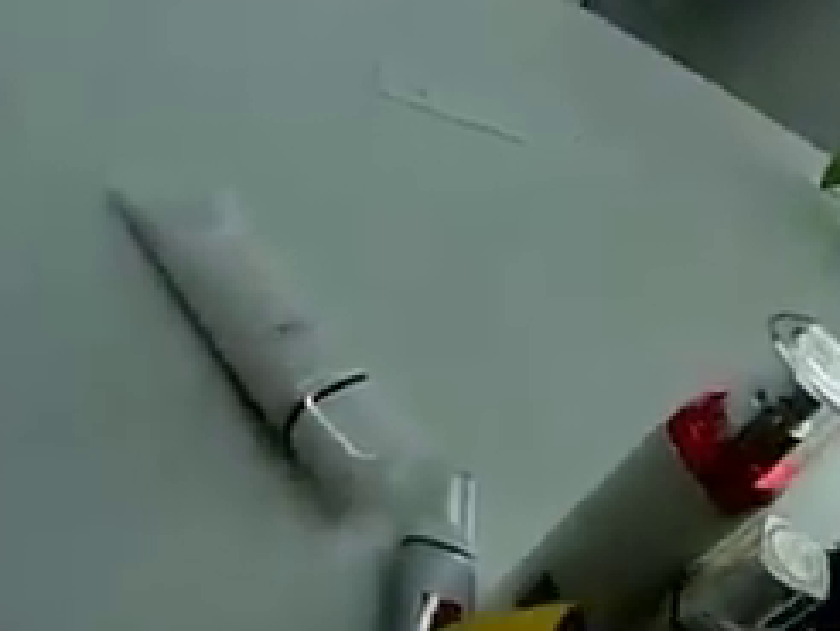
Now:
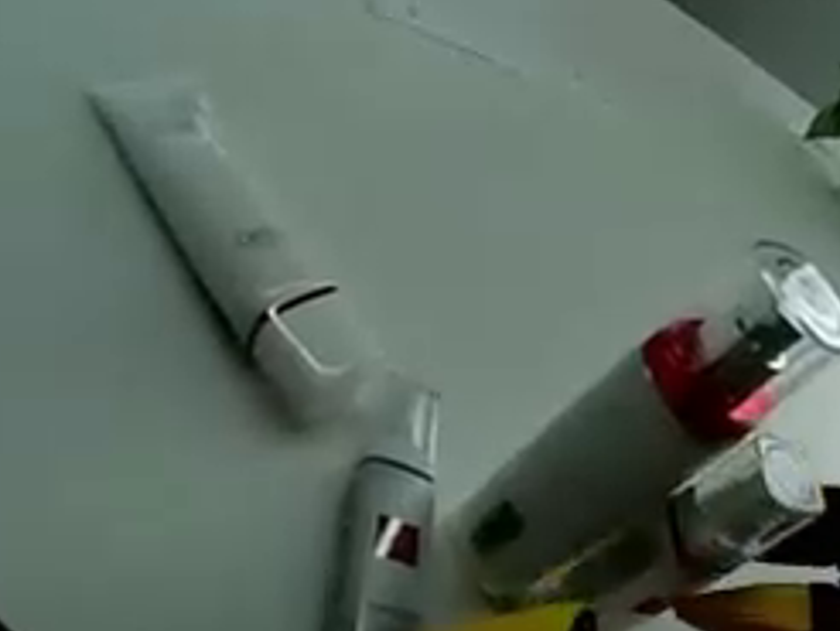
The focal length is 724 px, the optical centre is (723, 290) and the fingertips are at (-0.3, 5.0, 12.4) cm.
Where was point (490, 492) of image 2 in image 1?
[529, 566]
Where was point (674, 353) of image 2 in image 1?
[698, 426]
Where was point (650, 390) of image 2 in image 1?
[677, 464]
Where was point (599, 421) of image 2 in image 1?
[631, 494]
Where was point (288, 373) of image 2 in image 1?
[326, 460]
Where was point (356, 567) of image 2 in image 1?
out of view
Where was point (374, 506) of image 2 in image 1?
[416, 585]
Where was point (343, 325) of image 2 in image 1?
[375, 412]
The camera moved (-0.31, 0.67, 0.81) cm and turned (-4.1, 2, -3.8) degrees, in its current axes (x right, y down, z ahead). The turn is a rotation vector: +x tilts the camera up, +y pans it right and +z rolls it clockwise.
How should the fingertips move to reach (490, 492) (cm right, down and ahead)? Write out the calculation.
Same point in image 1: (529, 566)
Lens distortion: too large to triangulate
Estimated depth ≈ 24.1 cm
Right of the camera ≈ -8.3 cm
Down from the camera ≈ 7.2 cm
Offset = (right, down, depth) - fingertips = (-8.3, 7.2, 24.1) - (-0.3, 5.0, 12.4) = (-8.0, 2.2, 11.7) cm
Between the fingers? no
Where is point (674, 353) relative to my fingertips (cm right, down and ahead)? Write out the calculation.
Same point in image 1: (698, 426)
Lens distortion: too large to triangulate
Estimated depth ≈ 20.5 cm
Right of the camera = (x - centre x) · depth / focal length = (674 - 723) · 20.5 / 724 = -1.4 cm
Down from the camera = (y - centre y) · depth / focal length = (353 - 290) · 20.5 / 724 = 1.8 cm
Offset = (right, down, depth) - fingertips = (-1.4, 1.8, 20.5) - (-0.3, 5.0, 12.4) = (-1.1, -3.2, 8.1) cm
Between the fingers? no
